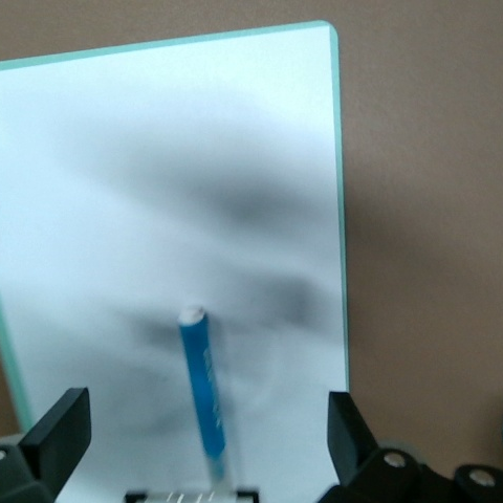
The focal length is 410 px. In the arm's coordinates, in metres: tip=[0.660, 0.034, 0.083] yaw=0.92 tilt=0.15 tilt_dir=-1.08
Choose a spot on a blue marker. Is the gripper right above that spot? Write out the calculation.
Blue marker: pixel (193, 324)
Going straight down, the gripper lands at: (228, 317)
Offset right in the picture ≈ -0.019 m
Offset up in the picture ≈ 0.000 m
Picture right, in the arm's axes = (cos(yaw), sin(yaw)) = (cos(0.92), sin(0.92)) = (0.606, 0.796)
Picture up, in the arm's axes = (-sin(yaw), cos(yaw)) = (-0.796, 0.606)
Move = offset right × picture right + offset up × picture up = -0.019 × (0.606, 0.796) + 0.000 × (-0.796, 0.606) = (-0.012, -0.015) m
New position = tip + move = (0.660, 0.034) + (-0.012, -0.015) = (0.648, 0.019) m
Distance to move = √((-0.012)² + (-0.015)²) = 0.019 m
Lined up (within 0.02 m)? 0.019 < 0.02, so yes
